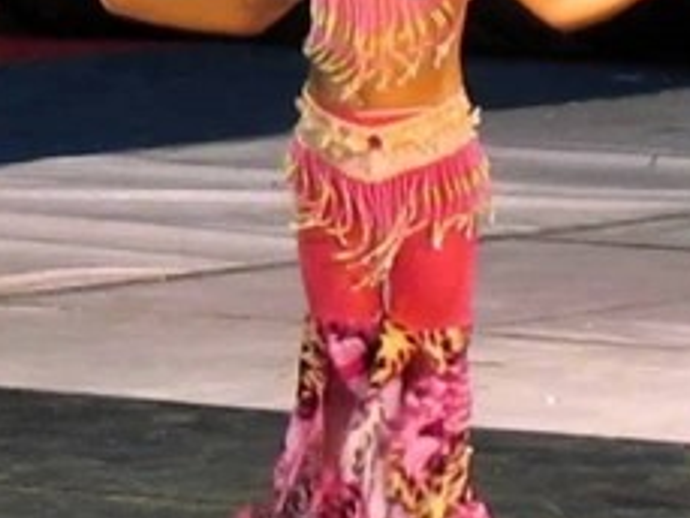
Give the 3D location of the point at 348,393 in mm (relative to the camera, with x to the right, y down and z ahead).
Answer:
(4, 184, 8584)

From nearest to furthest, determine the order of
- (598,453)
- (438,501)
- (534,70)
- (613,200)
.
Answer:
(438,501)
(598,453)
(613,200)
(534,70)

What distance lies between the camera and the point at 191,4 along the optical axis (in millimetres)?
8851

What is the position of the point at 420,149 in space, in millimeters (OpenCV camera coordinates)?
(103, -150, 8519)

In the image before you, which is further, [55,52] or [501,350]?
[55,52]

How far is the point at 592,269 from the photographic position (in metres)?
13.8

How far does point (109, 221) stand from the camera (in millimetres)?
14877

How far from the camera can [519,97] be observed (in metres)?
19.1

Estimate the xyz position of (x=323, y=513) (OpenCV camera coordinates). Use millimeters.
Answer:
(-29, 347, 8538)

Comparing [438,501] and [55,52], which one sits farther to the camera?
[55,52]

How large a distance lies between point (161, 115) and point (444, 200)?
390 inches

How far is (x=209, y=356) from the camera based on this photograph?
12.0 m

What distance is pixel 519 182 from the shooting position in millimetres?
16061

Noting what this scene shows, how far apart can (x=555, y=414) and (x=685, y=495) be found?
1234 mm

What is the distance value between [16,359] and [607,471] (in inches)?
80.6

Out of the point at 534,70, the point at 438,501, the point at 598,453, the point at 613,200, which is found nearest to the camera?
the point at 438,501

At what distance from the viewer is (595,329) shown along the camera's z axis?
12537mm

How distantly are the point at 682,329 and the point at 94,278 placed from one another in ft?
5.36

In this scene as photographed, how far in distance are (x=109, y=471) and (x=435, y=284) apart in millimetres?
1780

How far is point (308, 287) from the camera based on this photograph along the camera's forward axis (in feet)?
28.3

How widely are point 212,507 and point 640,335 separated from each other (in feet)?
9.08

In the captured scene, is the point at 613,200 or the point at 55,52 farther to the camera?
the point at 55,52

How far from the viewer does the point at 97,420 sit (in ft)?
35.8
